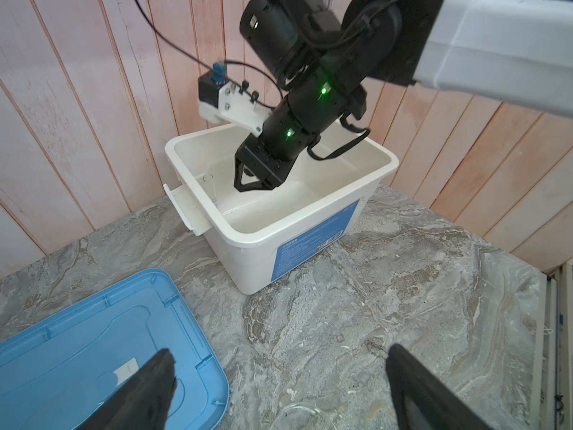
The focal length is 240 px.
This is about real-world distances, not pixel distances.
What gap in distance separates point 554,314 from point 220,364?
603 millimetres

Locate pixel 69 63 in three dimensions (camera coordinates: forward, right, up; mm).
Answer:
(328, -300, 195)

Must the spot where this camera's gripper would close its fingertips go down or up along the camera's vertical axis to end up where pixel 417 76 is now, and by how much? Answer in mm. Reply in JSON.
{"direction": "up", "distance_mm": 155}

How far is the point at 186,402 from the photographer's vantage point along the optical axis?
0.291 metres

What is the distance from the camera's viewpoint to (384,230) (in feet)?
1.789

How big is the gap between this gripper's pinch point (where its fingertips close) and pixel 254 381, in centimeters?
28.2

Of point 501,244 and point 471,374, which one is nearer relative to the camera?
point 471,374

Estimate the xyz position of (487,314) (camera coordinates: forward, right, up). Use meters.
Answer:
(0.437, 0.359, -0.166)

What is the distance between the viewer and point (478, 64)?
0.181 m

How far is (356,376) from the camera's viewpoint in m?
0.341

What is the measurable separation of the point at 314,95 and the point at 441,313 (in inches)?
16.11

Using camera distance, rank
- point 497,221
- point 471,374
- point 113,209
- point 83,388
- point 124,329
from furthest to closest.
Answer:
point 497,221, point 113,209, point 471,374, point 124,329, point 83,388

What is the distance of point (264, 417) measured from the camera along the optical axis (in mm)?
297

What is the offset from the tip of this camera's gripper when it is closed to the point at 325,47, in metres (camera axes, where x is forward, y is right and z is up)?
(0.114, 0.036, 0.185)

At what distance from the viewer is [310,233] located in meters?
0.373

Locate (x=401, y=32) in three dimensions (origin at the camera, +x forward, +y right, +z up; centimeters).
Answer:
(18.3, 8.4, 12.6)

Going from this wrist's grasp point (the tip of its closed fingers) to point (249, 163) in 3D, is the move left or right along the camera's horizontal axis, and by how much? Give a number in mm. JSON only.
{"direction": "left", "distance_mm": 42}

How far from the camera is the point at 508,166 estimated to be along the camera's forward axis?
54.3 cm

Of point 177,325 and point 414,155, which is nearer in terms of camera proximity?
point 177,325

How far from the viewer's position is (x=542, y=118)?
1.584ft

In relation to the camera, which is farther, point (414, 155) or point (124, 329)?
point (414, 155)

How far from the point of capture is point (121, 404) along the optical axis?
0.212 feet

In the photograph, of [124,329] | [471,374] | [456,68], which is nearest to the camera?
[456,68]

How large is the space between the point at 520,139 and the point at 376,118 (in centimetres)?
30.1

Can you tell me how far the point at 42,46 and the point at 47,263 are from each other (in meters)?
0.309

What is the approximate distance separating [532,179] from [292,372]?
61.5 centimetres

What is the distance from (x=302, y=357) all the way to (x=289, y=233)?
0.175 metres
